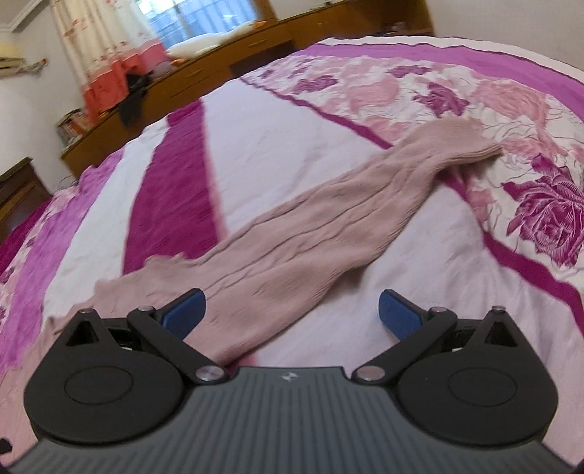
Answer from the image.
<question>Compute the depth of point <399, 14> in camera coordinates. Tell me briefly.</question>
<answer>Its depth is about 1.53 meters.</answer>
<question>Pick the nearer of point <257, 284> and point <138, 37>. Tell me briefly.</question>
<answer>The nearer one is point <257, 284>.</answer>
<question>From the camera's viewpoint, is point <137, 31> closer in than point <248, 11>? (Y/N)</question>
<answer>Y</answer>
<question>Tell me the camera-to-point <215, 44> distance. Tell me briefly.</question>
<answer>Approximately 1.91 meters.</answer>
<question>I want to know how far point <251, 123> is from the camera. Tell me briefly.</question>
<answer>Maybe 0.50 meters.</answer>
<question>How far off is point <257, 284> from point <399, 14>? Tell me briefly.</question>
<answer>Around 2.36 meters, point to point.</answer>
